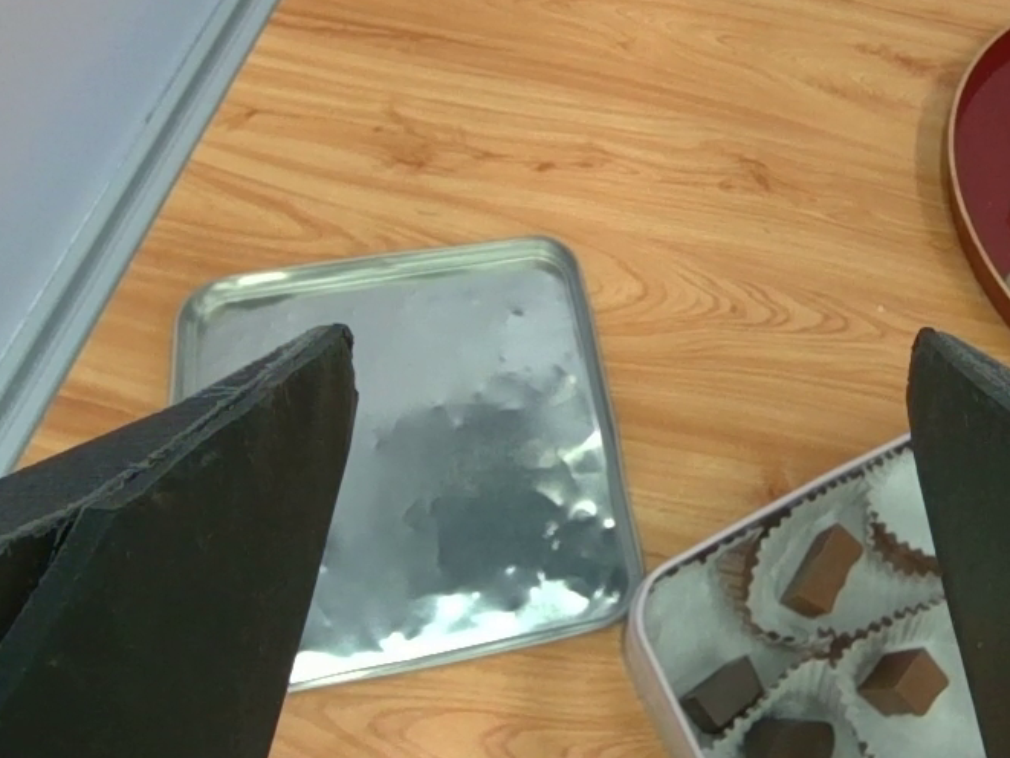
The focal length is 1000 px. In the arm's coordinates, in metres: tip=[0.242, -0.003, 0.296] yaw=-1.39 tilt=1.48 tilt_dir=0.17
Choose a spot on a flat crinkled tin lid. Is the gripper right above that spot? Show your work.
Flat crinkled tin lid: pixel (401, 456)
Going straight down, the gripper lands at: (568, 701)
Error right in the picture: about -0.078 m
Error up in the picture: about 0.096 m
Picture right, in the arm's axes = (cos(yaw), sin(yaw)) = (cos(-1.39), sin(-1.39)) = (0.180, -0.984)
Picture up, in the arm's axes = (-sin(yaw), cos(yaw)) = (0.984, 0.180)
Move = error right * picture right + error up * picture up = -0.078 * (0.180, -0.984) + 0.096 * (0.984, 0.180) = (0.080, 0.094) m
Target = tip + move = (0.242, -0.003) + (0.080, 0.094) = (0.322, 0.091) m
Length of the move = sqrt(0.080^2 + 0.094^2) = 0.123 m
Lined up (within 0.02 m)? 0.123 >= 0.02, so no
